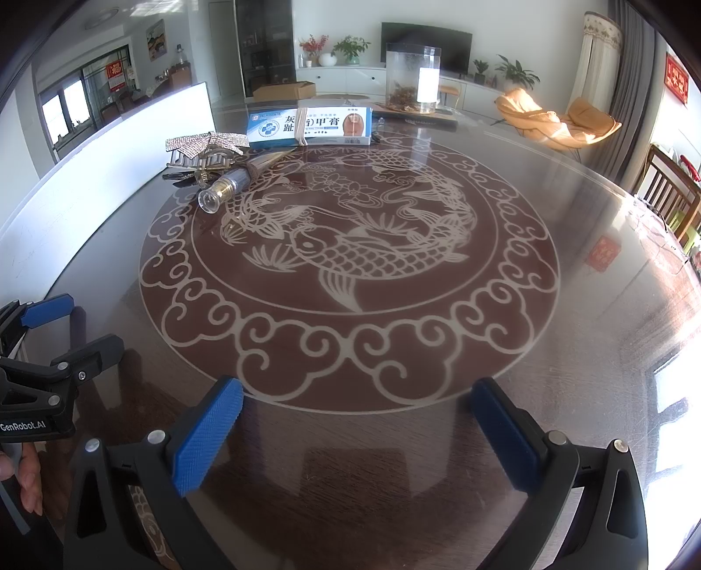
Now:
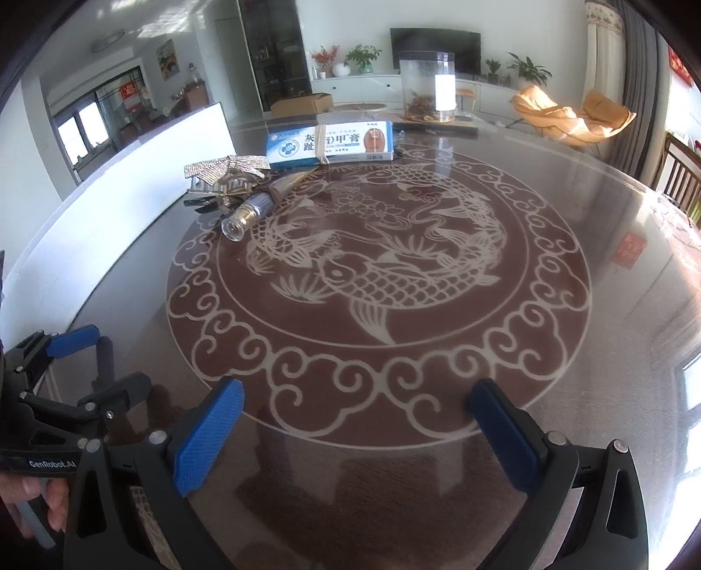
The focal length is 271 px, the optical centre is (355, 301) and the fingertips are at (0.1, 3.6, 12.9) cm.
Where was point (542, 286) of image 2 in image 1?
[510, 267]
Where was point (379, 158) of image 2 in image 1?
[356, 143]
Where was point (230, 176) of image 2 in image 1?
[210, 151]
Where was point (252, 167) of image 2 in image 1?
[232, 144]
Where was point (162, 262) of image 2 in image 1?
[137, 234]
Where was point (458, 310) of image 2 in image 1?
[426, 283]
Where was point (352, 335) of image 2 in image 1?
[320, 302]
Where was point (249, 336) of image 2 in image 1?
[219, 303]
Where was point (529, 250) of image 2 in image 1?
[498, 233]
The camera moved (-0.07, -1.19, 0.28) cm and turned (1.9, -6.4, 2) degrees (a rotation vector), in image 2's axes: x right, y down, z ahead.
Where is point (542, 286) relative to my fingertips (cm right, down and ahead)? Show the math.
Match in image 1: (510, 267)
Lens distortion: too large to triangulate
Estimated depth ≈ 14.3 cm
Right of the camera ≈ 12.0 cm
Down from the camera ≈ -1.0 cm
From the fingertips = (right, down, depth) - fingertips = (12.0, -1.0, 14.3) - (0.1, 3.6, 12.9) = (11.9, -4.6, 1.4) cm
Would closing now pinch that exact spot? no
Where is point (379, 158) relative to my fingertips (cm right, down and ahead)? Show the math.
Match in image 1: (356, 143)
Lens distortion: too large to triangulate
Estimated depth ≈ 26.1 cm
Right of the camera ≈ 2.5 cm
Down from the camera ≈ -15.3 cm
From the fingertips = (right, down, depth) - fingertips = (2.5, -15.3, 26.1) - (0.1, 3.6, 12.9) = (2.4, -18.9, 13.2) cm
Would closing now pinch that exact spot? no
